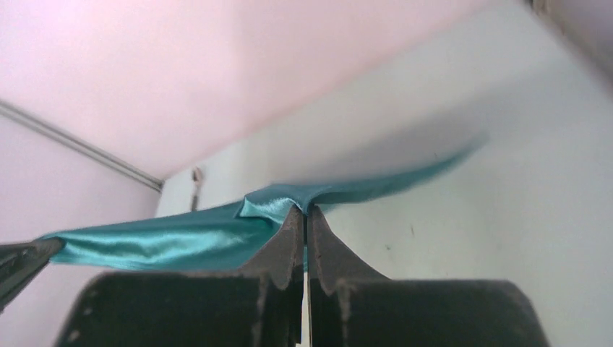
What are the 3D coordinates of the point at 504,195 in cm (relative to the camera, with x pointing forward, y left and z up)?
(44.8, -28.3, -3.2)

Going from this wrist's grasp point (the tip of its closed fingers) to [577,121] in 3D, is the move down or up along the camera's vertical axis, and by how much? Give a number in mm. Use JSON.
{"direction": "up", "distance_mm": 92}

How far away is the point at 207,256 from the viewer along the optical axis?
23.3 centimetres

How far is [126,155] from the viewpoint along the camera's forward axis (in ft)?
3.290

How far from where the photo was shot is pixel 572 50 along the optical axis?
1.615ft

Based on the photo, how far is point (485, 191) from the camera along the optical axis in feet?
1.524

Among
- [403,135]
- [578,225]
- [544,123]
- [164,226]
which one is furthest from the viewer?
[403,135]

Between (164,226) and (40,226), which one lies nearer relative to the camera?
(164,226)

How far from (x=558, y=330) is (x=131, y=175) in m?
1.137

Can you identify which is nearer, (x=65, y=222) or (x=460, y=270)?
(x=460, y=270)

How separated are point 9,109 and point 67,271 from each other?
45.1cm

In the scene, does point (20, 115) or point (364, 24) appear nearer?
point (364, 24)

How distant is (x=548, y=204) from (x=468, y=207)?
0.098 metres

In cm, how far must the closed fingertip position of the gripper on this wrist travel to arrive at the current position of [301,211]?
1.6

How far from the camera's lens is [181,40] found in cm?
69.2

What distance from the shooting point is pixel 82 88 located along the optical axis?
78.4 centimetres

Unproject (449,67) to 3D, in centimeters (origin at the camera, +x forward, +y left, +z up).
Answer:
(61.0, -27.7, 20.9)

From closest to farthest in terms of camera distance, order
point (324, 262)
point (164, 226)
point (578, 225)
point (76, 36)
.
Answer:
point (324, 262), point (164, 226), point (578, 225), point (76, 36)

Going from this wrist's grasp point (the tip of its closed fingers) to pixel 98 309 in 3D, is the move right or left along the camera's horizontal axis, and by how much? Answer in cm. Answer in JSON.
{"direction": "left", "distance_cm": 1.9}

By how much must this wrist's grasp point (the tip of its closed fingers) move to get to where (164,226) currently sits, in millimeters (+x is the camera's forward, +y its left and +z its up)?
(91, 111, -24)

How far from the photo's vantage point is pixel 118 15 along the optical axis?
2.102 feet

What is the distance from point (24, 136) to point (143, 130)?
0.294m

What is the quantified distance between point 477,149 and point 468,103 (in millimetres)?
99

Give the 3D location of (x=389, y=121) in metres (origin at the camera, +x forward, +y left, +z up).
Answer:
(0.634, -0.163, 0.107)

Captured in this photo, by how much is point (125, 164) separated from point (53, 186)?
211 mm

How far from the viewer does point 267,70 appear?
2.504 feet

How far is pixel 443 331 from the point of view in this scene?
1.16 inches
